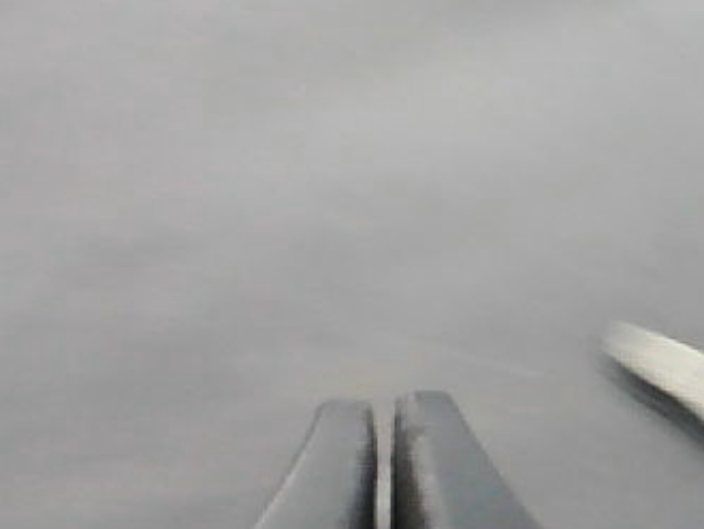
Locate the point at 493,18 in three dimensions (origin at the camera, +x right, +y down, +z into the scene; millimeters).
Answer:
(107, -186, 786)

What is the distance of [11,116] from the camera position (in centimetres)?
70.5

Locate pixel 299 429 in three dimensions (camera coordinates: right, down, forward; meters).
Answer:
(-0.023, 0.074, 0.478)

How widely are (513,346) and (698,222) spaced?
0.15 m

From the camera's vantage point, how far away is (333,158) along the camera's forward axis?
2.113 ft

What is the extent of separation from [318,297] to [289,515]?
1.491 ft

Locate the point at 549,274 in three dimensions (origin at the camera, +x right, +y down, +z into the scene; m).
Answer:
(0.103, 0.005, 0.550)

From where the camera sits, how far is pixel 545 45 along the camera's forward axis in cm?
74.8

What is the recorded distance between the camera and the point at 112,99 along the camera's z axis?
0.72 meters

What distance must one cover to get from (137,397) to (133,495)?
5.6 centimetres

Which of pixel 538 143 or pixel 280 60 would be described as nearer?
pixel 538 143

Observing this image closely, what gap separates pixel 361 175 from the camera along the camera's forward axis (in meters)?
0.63

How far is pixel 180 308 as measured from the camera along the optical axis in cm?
54.6

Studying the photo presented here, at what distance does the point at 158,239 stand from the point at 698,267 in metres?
0.29

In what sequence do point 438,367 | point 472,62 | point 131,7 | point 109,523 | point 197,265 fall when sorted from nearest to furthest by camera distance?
point 109,523 < point 438,367 < point 197,265 < point 472,62 < point 131,7

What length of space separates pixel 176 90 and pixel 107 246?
0.17 meters

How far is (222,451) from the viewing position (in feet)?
1.55

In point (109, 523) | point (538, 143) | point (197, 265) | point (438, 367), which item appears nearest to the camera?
point (109, 523)

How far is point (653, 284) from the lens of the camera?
54.0 cm

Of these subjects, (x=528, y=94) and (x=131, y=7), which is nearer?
(x=528, y=94)

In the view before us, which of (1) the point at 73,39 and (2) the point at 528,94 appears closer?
(2) the point at 528,94

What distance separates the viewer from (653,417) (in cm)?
47.1

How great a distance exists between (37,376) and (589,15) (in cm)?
48.8
